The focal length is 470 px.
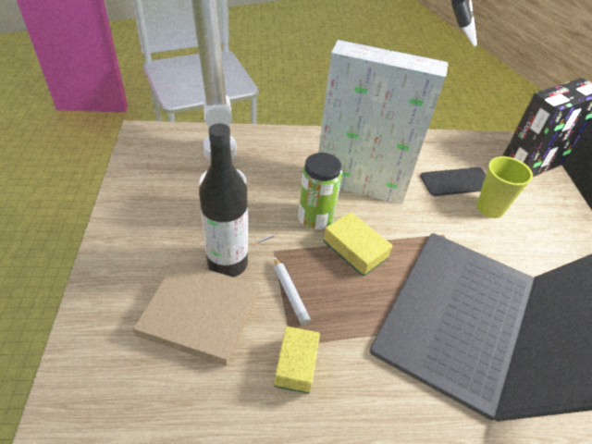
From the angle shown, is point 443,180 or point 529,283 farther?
point 443,180

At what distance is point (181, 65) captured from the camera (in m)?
2.20

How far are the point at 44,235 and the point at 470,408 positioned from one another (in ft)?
6.30

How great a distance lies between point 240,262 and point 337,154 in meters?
0.31

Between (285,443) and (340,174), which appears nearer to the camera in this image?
(285,443)

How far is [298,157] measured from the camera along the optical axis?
3.580 feet

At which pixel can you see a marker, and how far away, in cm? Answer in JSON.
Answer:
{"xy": [291, 292], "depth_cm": 81.3}

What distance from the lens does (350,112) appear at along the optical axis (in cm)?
88.4

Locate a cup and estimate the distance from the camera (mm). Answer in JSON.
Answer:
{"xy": [500, 190], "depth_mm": 931}

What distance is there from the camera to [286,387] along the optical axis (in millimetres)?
707

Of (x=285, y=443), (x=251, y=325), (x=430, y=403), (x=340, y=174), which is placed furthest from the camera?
(x=340, y=174)

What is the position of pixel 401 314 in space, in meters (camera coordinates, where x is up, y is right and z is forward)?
(-0.159, 0.183, 0.806)

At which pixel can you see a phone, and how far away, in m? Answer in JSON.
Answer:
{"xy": [453, 180], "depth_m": 1.061}

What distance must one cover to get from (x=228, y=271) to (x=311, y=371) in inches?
9.39

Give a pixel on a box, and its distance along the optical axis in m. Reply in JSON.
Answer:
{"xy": [198, 312], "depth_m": 0.769}

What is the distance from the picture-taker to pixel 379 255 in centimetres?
85.8

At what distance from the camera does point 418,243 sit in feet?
3.06

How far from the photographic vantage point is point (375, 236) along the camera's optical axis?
88.5 centimetres

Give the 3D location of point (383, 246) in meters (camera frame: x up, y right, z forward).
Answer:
(-0.046, 0.163, 0.870)

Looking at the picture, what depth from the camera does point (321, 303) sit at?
32.39 inches

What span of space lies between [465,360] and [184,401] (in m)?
0.45
